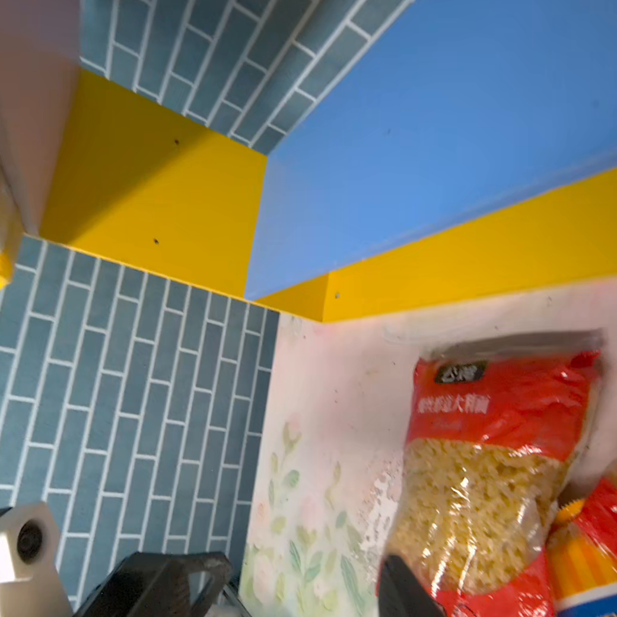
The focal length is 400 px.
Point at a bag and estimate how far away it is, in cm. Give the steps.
Location: (506, 394)
Edge pixels: (403, 489), (554, 509)
Span in pixels = √((554 − 403)² + (509 − 489)²) = 152 px
Physical span ≈ 11.6 cm
Distance = focal length × physical span ÷ span in pixels = 400 × 11.6 ÷ 152 = 30.5 cm
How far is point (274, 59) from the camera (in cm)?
54.4
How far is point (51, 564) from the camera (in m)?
0.219
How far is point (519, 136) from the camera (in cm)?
22.3
